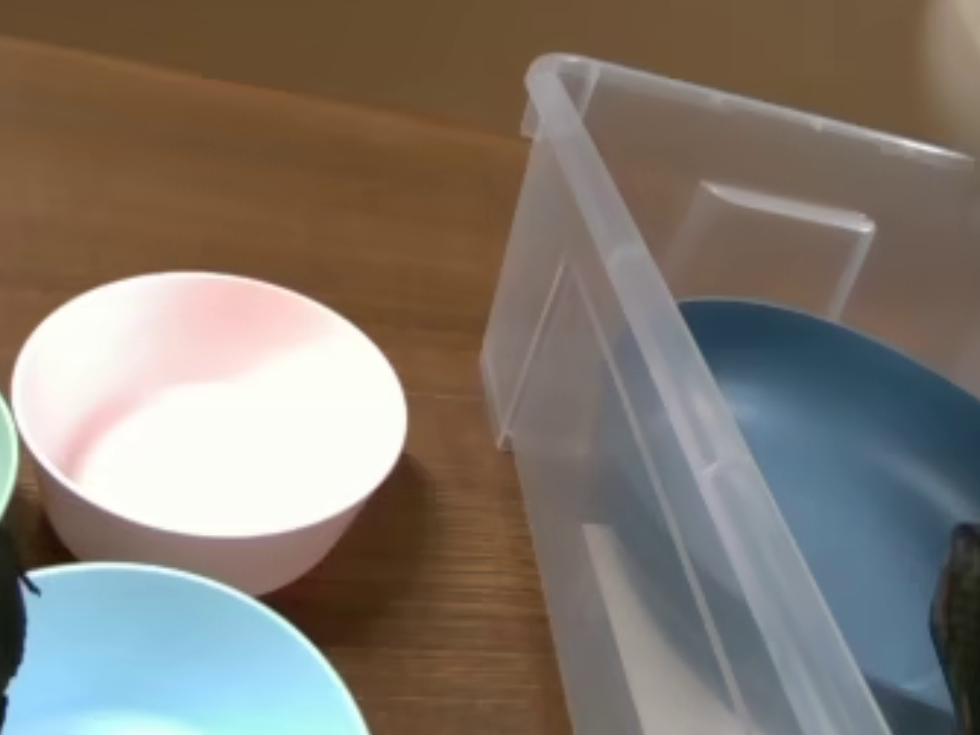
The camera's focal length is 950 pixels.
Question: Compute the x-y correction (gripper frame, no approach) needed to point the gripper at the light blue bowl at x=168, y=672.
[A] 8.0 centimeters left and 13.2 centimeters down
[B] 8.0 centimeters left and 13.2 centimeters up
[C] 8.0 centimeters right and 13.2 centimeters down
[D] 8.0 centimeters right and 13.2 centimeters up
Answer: A

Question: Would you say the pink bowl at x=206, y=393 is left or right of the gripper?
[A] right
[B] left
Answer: B

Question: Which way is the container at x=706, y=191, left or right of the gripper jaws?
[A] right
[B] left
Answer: A

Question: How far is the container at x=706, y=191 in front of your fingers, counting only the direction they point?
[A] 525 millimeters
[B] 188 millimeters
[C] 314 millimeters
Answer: C

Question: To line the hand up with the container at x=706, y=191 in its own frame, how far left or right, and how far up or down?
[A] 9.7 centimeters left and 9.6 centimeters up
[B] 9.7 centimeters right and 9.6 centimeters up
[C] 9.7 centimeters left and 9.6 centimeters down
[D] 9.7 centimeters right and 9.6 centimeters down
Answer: D

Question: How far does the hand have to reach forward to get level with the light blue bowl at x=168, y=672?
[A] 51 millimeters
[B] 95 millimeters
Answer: B

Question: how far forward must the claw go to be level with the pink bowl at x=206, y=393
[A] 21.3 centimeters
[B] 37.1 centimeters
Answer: A

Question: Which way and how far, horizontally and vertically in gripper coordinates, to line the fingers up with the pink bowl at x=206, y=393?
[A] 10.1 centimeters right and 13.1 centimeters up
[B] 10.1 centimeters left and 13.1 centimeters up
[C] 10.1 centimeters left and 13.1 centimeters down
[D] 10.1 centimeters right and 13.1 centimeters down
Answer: C

